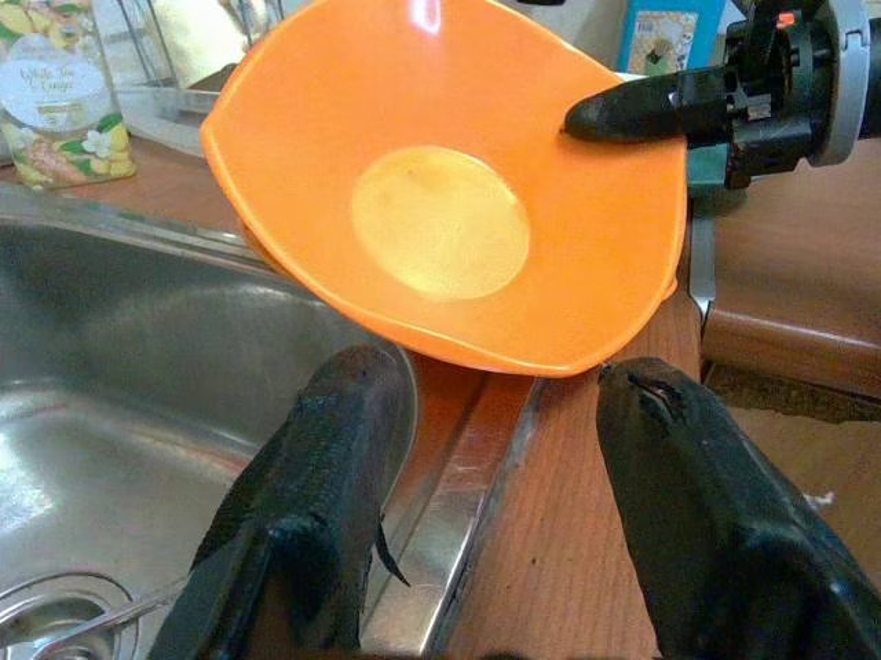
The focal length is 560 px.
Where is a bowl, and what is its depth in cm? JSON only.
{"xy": [390, 154], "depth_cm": 28.4}
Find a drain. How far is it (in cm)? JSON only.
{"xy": [44, 608], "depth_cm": 31.3}
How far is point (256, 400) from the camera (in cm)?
35.2
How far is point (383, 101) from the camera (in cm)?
27.5
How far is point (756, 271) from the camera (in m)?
0.345
